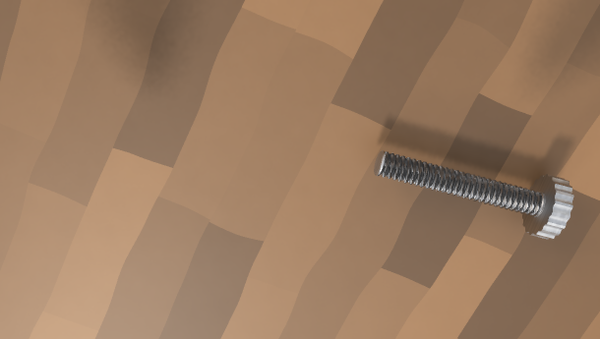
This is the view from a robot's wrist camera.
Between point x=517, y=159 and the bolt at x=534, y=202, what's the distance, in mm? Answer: The distance separating point x=517, y=159 and the bolt at x=534, y=202 is roughly 12mm.
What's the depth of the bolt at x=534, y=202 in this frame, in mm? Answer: The estimated depth of the bolt at x=534, y=202 from the camera is 174mm.
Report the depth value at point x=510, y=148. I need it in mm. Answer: The range from the camera to point x=510, y=148 is 180mm.
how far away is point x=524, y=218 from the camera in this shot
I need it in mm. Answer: In camera coordinates, point x=524, y=218 has a depth of 182mm.
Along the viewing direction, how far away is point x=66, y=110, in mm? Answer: Looking through the camera, point x=66, y=110 is about 169mm away.
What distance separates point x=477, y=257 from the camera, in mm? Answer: The picture puts point x=477, y=257 at a depth of 189mm.
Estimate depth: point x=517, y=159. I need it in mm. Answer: The depth of point x=517, y=159 is 181mm.
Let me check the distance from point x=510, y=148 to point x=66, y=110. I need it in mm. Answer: Between point x=510, y=148 and point x=66, y=110, the distance is 102mm.
